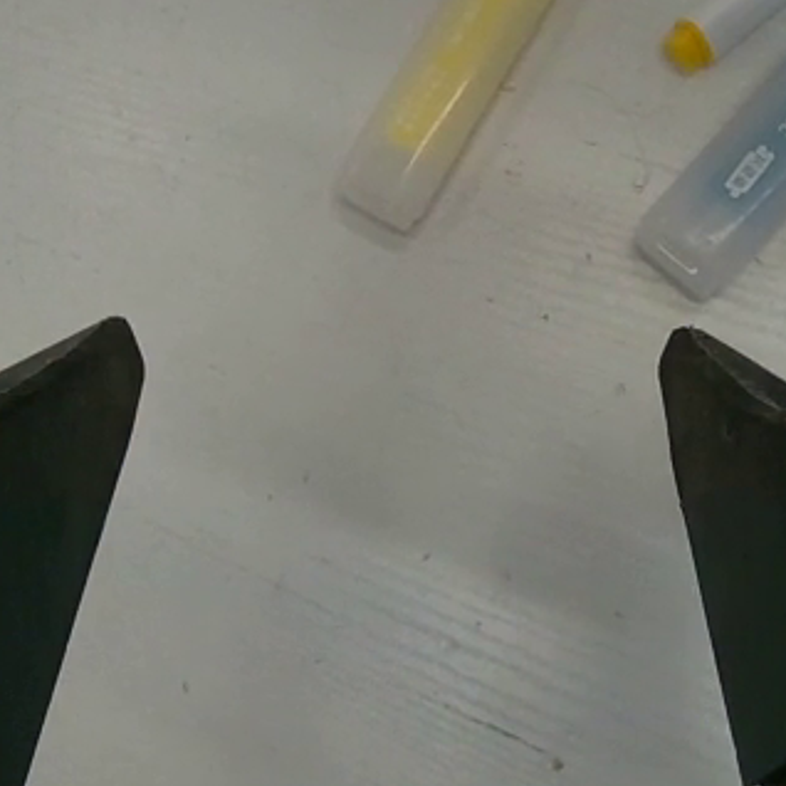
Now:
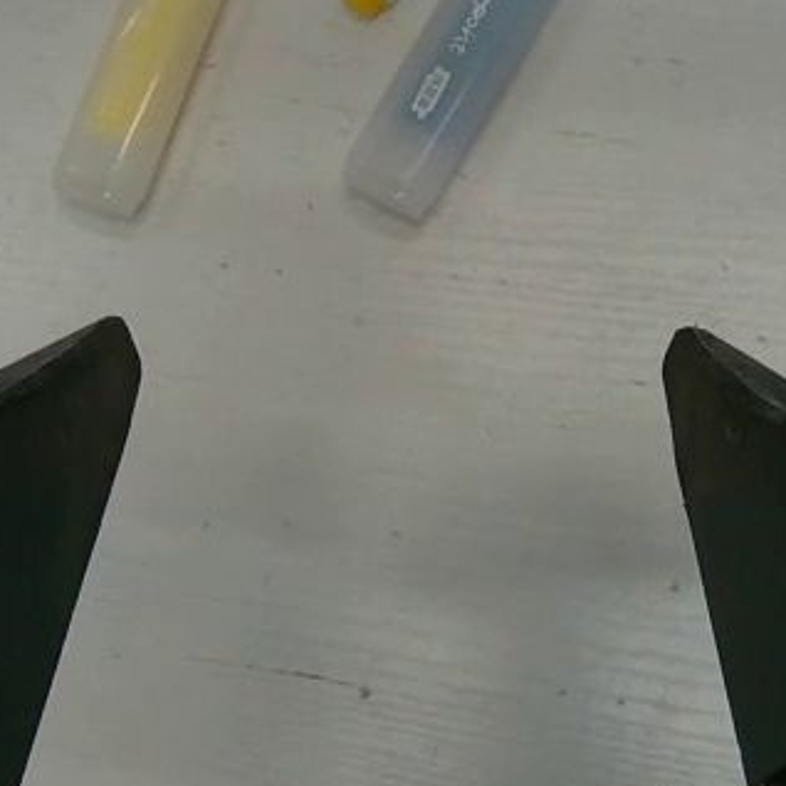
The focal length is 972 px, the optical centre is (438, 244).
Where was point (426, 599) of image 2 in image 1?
[637, 688]
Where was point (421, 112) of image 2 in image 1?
[735, 191]
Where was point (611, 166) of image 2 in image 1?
out of view
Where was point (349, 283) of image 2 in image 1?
[616, 346]
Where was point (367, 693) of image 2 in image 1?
[558, 765]
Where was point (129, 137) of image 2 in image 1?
[421, 152]
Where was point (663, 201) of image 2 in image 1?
out of view
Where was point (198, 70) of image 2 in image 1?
[497, 91]
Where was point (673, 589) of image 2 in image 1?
out of view
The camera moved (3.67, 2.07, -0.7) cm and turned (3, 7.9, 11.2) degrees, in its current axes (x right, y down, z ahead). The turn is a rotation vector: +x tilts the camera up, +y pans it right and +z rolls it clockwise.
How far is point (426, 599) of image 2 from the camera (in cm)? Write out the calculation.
Match in image 1: (637, 688)
Lens distortion: small
With the camera's turn undone = (637, 688) rotated by (-3, -7.9, -11.2) degrees = (591, 704)
Disparity in x = 591 - 426 = 165 px
Pixels from centre = 591 - 438 = 153 px
Depth = (focal length * move right - pixels from centre * move ahead) / disparity = (972 * 3.67 - 153 * (-0.7)) / 165 = (3567.24 - (-107.1)) / 165 = 3674.34 / 165 = 22.3 cm
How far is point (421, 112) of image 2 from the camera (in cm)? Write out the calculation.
Match in image 1: (735, 191)
Lens distortion: small
With the camera's turn undone = (735, 191) rotated by (-3, -7.9, -11.2) degrees = (583, 201)
Disparity in x = 583 - 421 = 162 px
Pixels from centre = 583 - 438 = 145 px
Depth = (focal length * move right - pixels from centre * move ahead) / disparity = (972 * 3.67 - 145 * (-0.7)) / 162 = (3567.24 - (-101.5)) / 162 = 3668.74 / 162 = 22.6 cm
